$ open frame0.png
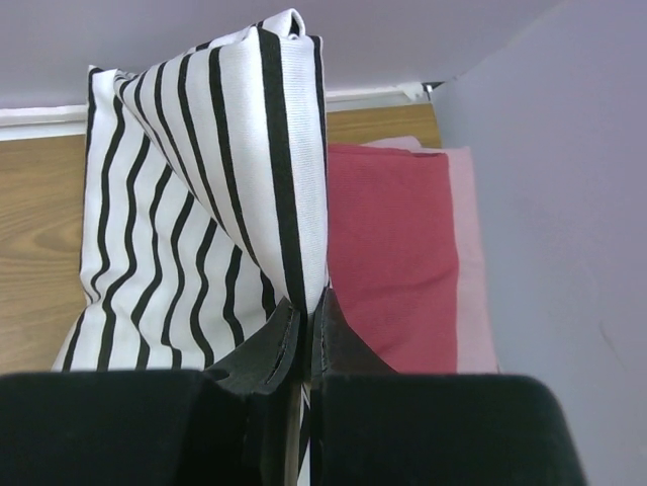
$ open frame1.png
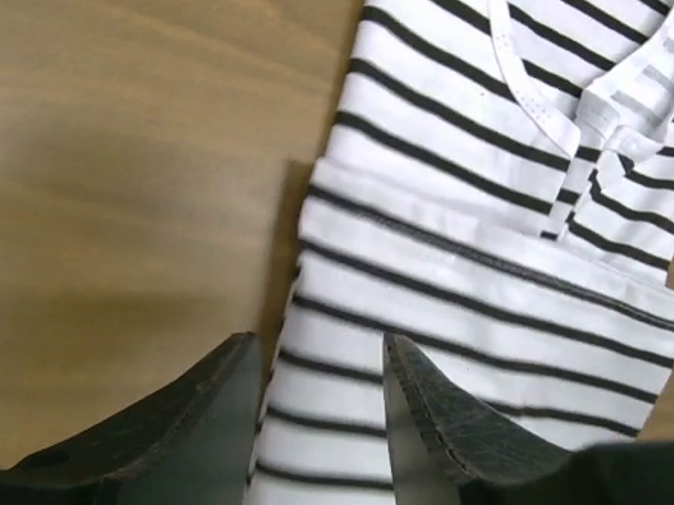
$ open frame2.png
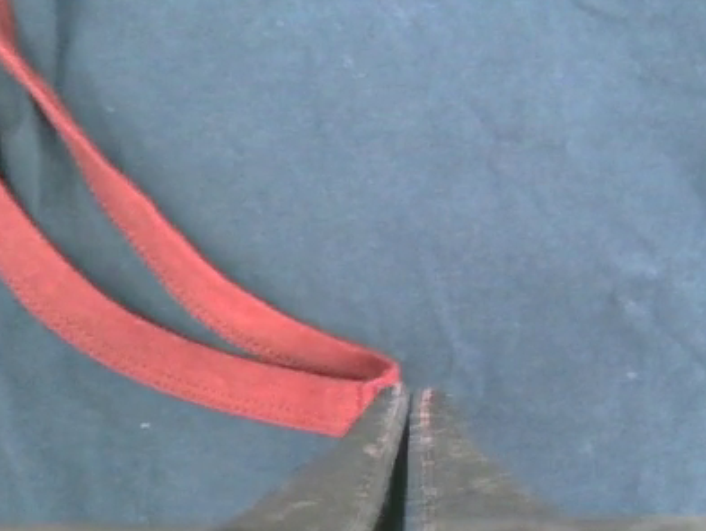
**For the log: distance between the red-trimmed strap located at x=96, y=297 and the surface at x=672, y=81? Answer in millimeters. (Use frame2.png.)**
approx 201 mm

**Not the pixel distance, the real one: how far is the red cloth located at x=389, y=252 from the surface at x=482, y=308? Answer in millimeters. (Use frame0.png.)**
Around 104 mm, point to point.

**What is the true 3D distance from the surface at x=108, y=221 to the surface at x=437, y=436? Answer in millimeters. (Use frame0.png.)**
Estimated: 243 mm.

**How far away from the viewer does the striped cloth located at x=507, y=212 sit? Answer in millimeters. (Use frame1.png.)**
Its depth is about 239 mm.

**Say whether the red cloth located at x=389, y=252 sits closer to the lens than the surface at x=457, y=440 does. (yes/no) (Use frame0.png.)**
no

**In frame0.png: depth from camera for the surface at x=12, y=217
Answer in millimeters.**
Roughly 222 mm from the viewpoint.

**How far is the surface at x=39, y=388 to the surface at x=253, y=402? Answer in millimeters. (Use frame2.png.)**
My estimate is 61 mm.

